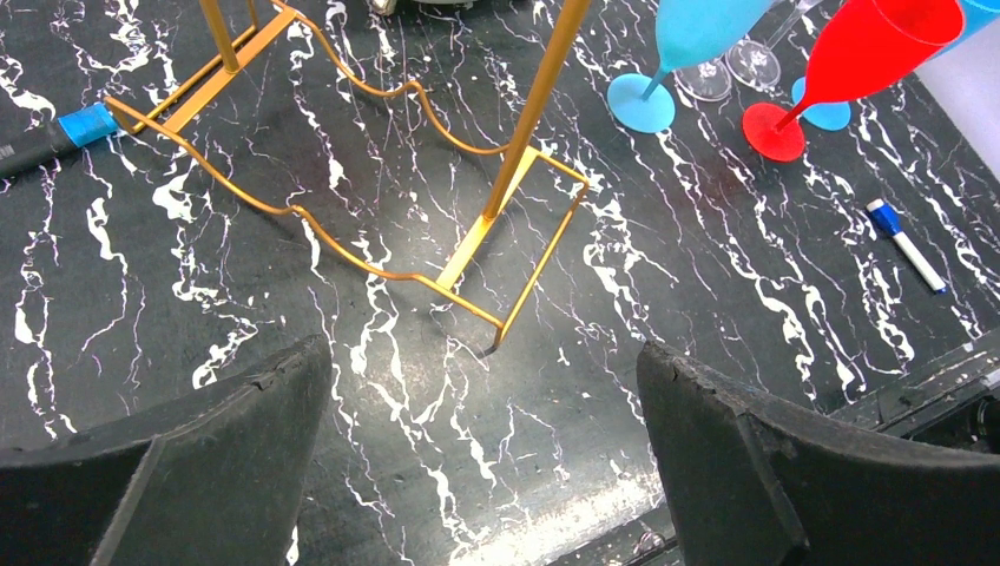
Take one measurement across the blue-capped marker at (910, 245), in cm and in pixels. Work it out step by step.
Physical size ~ 11.1 cm
Edge pixels: (872, 202), (946, 287)
Size in pixels = sqrt((946 - 872)**2 + (287 - 202)**2) = 113 px
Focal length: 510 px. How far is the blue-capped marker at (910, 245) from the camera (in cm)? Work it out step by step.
Depth = focal length * physical size / size in pixels = 510 * 11.1 / 113 = 50.1 cm
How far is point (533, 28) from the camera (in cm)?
53.3
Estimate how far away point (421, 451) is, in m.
0.368
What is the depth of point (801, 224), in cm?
51.2
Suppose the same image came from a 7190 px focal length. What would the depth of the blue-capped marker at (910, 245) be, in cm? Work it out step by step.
Depth = focal length * physical size / size in pixels = 7190 * 11.1 / 113 = 706.3 cm
